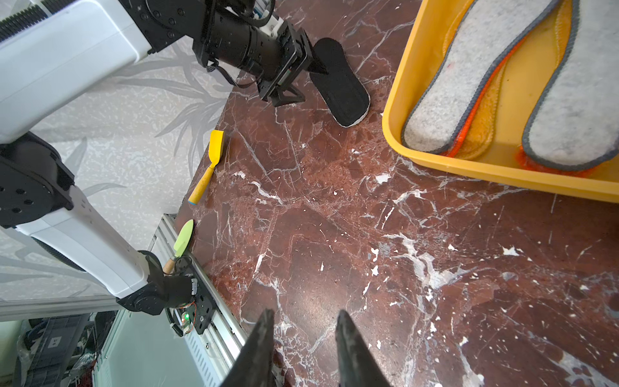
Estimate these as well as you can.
The 3D distance between point (287, 262) and point (238, 200) comes to 8 in.
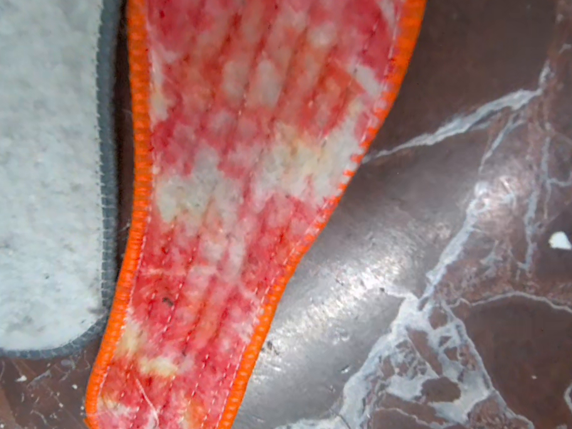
The 3D distance between point (123, 351) and point (246, 110) comes to 4 in.
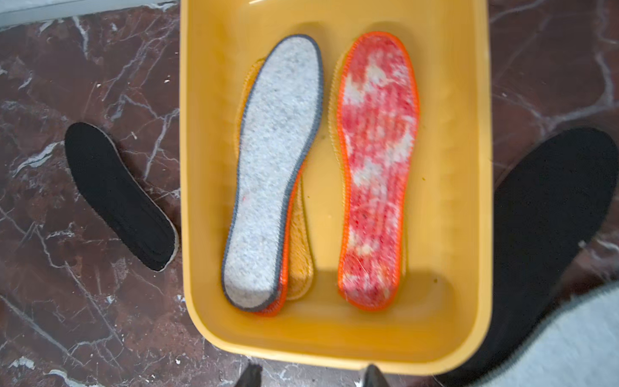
The 3D distance between point (346, 185) and point (468, 107) comes to 4 in.
